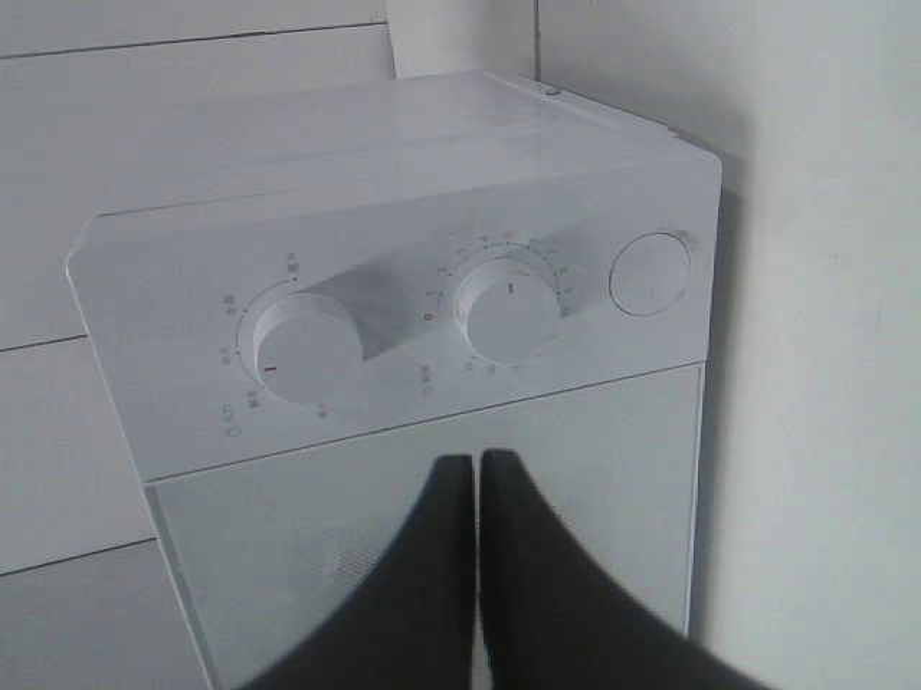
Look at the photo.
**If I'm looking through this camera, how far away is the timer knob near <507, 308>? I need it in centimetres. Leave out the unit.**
26.1

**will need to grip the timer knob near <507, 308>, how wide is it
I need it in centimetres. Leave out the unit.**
3.8

